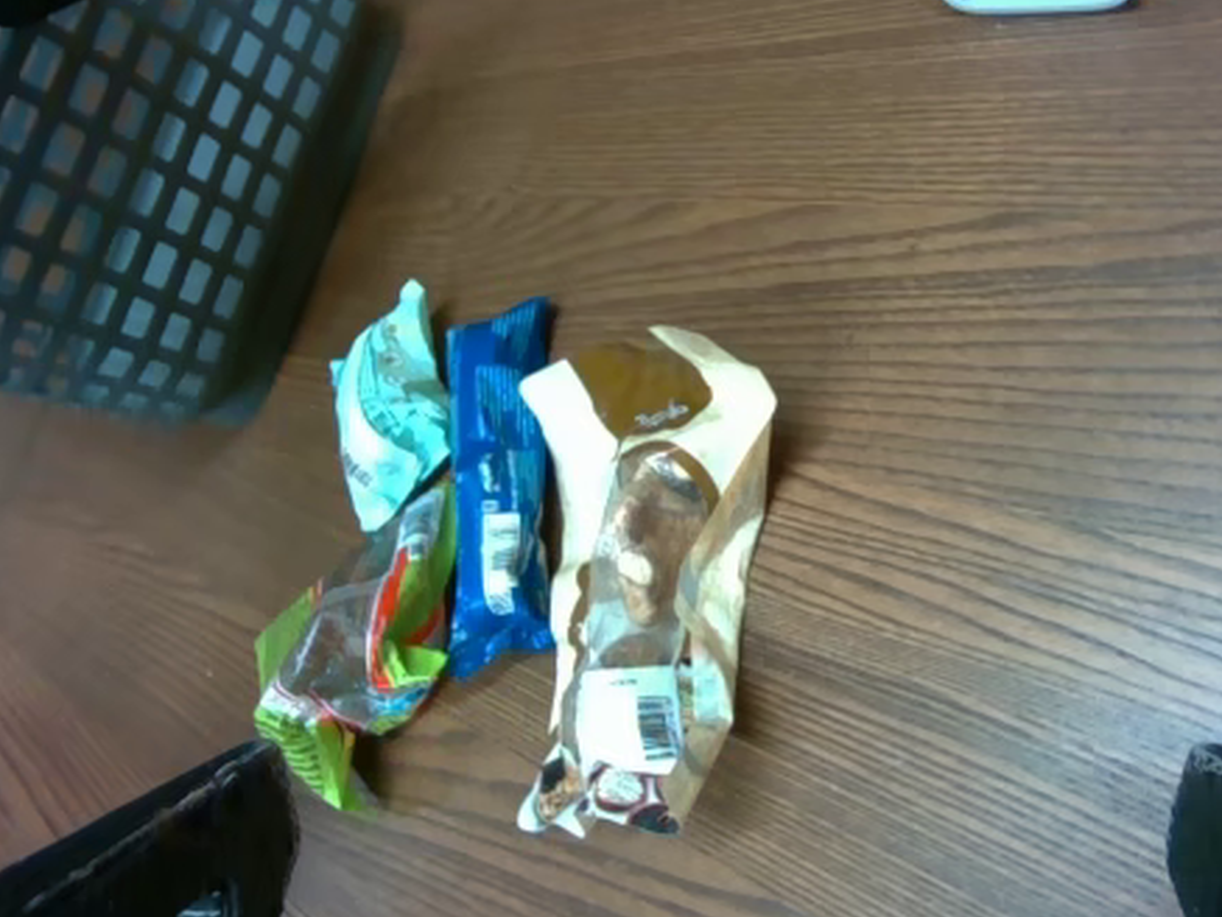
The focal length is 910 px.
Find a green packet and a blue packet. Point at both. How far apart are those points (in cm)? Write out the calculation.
Green packet: pixel (353, 658), depth ≈ 42.0 cm
Blue packet: pixel (496, 348), depth ≈ 46.1 cm
Gap across the image ≈ 15.9 cm
Depth gap = 46.1 - 42.0 = 4.1 cm
Straight-line distance = √(gap across the image² + depth gap²) = √(15.9² + 4.1²) = 16.4 cm
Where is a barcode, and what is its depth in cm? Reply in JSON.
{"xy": [652, 705], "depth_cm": 33.2}
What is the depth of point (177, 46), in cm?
53.5
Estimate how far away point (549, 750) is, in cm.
41.1
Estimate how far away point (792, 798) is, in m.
0.34
